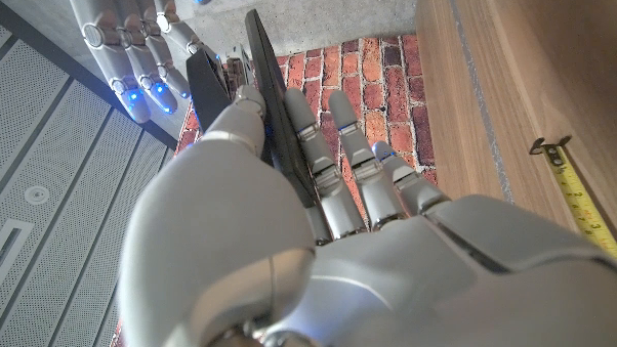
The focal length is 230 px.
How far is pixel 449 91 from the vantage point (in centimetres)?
48.4

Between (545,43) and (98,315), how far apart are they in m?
1.78

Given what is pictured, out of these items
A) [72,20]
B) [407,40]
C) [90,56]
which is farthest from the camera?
[90,56]

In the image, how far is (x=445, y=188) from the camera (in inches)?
20.33

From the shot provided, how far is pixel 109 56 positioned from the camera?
6.43 inches

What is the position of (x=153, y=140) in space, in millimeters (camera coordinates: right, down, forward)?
(-993, -191, 1463)

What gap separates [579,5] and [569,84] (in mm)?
57

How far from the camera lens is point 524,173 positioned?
258 mm

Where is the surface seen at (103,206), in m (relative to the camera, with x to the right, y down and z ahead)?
(-1.067, 0.157, 1.180)

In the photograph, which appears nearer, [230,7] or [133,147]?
[230,7]

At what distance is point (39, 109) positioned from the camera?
3.242ft

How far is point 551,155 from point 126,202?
5.450 ft

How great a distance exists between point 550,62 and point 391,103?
48.8 cm

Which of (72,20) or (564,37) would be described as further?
(72,20)

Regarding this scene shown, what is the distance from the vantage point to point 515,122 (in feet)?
0.90

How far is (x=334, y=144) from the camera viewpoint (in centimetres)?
68.7

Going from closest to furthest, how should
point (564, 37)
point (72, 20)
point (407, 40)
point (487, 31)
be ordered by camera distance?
point (564, 37)
point (487, 31)
point (407, 40)
point (72, 20)

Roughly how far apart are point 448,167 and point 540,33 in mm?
290

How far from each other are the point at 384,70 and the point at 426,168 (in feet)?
1.15

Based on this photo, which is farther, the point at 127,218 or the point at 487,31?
the point at 127,218

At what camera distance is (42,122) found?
3.258ft

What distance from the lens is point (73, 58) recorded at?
1.10 meters

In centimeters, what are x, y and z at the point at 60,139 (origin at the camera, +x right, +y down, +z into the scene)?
(-112.9, -14.1, 104.5)
